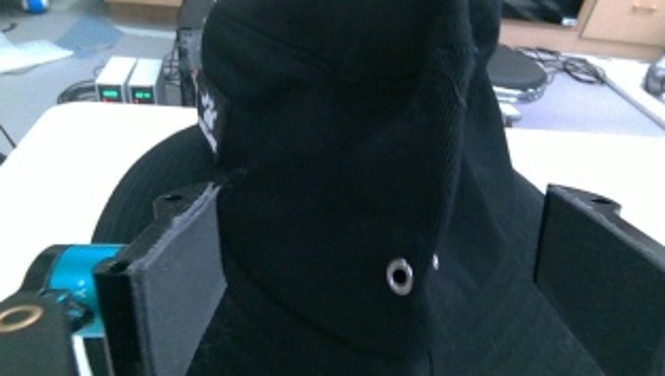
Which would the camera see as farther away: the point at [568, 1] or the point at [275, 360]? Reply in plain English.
I'd go with the point at [568, 1].
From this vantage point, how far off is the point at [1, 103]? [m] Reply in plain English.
It's 1.566 meters away.
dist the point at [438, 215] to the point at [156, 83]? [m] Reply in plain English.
Around 1.498 meters.
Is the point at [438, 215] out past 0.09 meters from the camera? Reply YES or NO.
YES
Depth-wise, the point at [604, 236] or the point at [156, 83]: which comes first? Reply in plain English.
Pretty sure it's the point at [604, 236].
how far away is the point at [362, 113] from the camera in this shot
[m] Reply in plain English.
Close to 0.155 meters.
